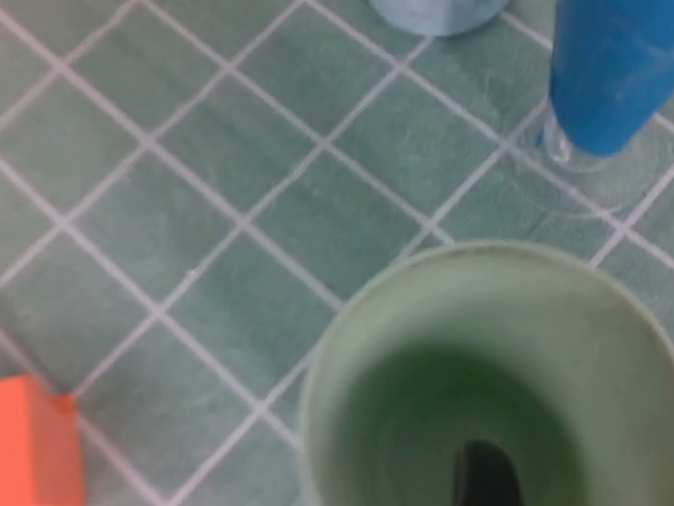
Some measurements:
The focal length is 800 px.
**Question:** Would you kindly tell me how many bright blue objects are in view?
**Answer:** Just one.

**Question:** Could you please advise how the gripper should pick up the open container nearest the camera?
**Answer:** Please grip it gently by its rim or side and keep it upright, in case there is anything inside.

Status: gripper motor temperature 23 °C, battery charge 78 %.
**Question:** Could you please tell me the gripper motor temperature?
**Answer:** The gripper motor temperature is 23 °C.

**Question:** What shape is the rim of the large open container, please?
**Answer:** Round.

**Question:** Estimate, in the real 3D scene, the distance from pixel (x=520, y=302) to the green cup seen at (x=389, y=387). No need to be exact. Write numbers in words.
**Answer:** Five centimetres.

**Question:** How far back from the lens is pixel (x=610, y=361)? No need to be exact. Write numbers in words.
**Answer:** Nineteen centimetres.

